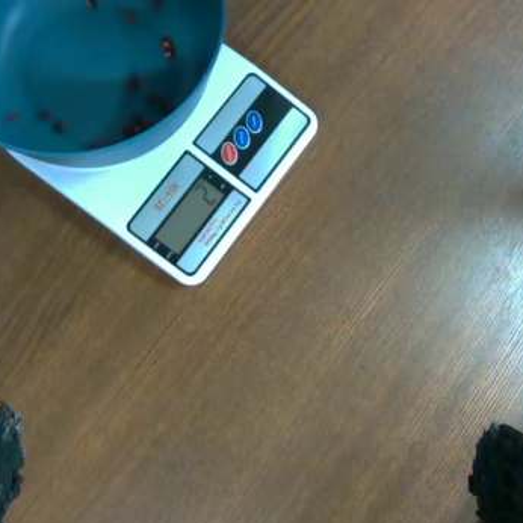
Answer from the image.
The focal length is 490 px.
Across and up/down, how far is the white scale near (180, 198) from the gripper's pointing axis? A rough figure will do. You'd move 0.05 m to the left and 0.03 m down.
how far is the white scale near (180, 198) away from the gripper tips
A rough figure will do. 0.25 m, roughly.
